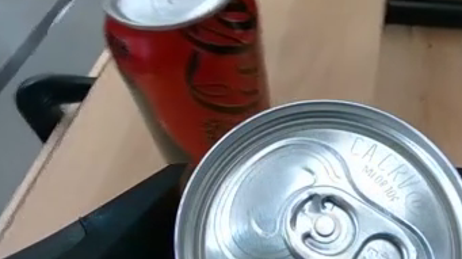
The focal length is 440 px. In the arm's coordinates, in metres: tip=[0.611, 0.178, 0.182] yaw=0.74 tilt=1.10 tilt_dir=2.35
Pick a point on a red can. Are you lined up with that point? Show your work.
Red can: at (180, 4)
Spot straight below the gripper: (319, 185)
Gap right in the picture ~ -0.048 m
Gap up in the picture ~ 0.081 m
Picture right, in the arm's axes = (cos(yaw), sin(yaw)) = (cos(0.74), sin(0.74)) = (0.738, 0.674)
Picture up, in the arm's axes = (-sin(yaw), cos(yaw)) = (-0.674, 0.738)
Move = gap right * picture right + gap up * picture up = -0.048 * (0.738, 0.674) + 0.081 * (-0.674, 0.738) = (-0.090, 0.027) m
New position = tip + move = (0.611, 0.178) + (-0.090, 0.027) = (0.521, 0.205) m
Distance to move = sqrt((-0.090)**2 + 0.027**2) = 0.094 m
Lined up (within 0.02 m)? 0.094 >= 0.02, so no
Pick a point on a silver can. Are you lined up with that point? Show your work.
Silver can: at (331, 242)
Spot straight below the gripper: (319, 185)
Gap right in the picture ~ 0.000 m
Gap up in the picture ~ -0.025 m
Picture right, in the arm's axes = (cos(yaw), sin(yaw)) = (cos(0.74), sin(0.74)) = (0.738, 0.674)
Picture up, in the arm's axes = (-sin(yaw), cos(yaw)) = (-0.674, 0.738)
Move = gap right * picture right + gap up * picture up = 0.000 * (0.738, 0.674) + (-0.025) * (-0.674, 0.738) = (0.017, -0.018) m
New position = tip + move = (0.611, 0.178) + (0.017, -0.018) = (0.628, 0.160) m
Distance to move = sqrt(0.017**2 + (-0.018)**2) = 0.025 m
Lined up (within 0.02 m)? 0.025 >= 0.02, so no
